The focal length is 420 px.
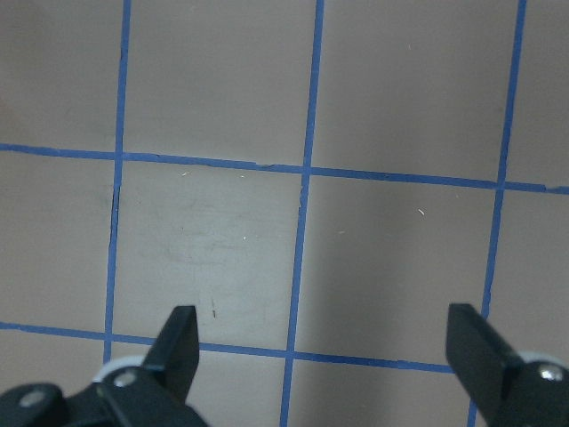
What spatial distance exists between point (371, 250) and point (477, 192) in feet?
0.488

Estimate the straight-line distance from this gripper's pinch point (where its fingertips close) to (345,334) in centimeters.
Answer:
39.3

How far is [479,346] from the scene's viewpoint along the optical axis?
0.118m

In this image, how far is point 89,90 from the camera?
0.523m

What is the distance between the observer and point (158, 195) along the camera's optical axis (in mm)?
528

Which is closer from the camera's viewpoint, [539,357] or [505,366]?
[505,366]

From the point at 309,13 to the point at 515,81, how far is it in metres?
0.262

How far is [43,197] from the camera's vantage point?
53.4 cm

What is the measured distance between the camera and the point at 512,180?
1.671 feet

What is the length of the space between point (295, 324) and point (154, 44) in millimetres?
393

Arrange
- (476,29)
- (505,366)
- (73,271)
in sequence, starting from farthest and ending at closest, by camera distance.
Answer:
1. (73,271)
2. (476,29)
3. (505,366)

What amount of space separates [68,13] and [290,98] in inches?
11.71

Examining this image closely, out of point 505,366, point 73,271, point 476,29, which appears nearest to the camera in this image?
point 505,366

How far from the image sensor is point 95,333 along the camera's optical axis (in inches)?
21.40

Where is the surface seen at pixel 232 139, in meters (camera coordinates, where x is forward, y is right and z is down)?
(0.520, -0.074, -0.091)

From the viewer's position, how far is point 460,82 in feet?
1.656

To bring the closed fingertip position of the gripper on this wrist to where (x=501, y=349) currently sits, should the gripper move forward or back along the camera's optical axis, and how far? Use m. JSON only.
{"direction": "back", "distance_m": 0.048}

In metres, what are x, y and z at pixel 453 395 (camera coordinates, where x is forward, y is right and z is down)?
(0.529, 0.207, 0.234)

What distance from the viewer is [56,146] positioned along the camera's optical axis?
529mm

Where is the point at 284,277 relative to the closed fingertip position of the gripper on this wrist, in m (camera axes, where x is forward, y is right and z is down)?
(0.369, -0.021, 0.045)

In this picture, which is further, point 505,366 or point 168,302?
point 168,302

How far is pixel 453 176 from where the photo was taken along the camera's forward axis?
0.512 m

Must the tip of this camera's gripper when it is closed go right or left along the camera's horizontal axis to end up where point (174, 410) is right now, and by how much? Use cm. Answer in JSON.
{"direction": "left", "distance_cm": 3.4}

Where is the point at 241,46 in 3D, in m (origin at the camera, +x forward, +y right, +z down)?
(0.512, -0.062, -0.204)

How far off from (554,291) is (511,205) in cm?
12.0

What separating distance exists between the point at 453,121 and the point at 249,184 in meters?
0.263
